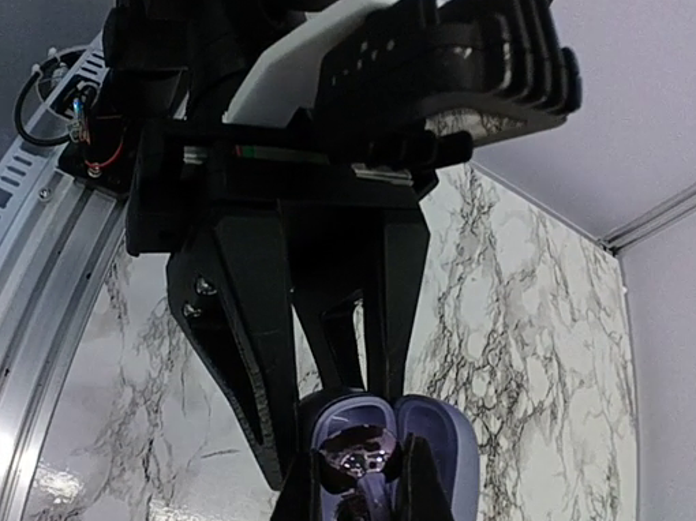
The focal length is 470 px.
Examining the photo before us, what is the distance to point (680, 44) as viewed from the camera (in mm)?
450

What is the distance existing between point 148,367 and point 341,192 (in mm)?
251

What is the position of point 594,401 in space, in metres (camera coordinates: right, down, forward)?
(0.326, 0.190, 0.548)

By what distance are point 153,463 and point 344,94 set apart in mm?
298

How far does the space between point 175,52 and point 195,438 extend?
272 mm

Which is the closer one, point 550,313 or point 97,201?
point 97,201

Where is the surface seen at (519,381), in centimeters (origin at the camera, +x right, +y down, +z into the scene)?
(19.1, 13.6, 49.1)

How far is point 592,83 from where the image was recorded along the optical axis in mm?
530

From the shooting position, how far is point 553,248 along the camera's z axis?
2.059 ft

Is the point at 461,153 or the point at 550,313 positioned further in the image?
the point at 550,313

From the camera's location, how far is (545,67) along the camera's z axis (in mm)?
66

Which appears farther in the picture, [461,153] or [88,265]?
[88,265]

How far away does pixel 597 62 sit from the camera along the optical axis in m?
0.502

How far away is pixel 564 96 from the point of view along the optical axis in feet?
0.229

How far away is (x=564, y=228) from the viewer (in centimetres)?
66.7

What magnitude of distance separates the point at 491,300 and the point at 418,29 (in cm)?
48.3

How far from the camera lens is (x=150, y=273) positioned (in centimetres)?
34.2
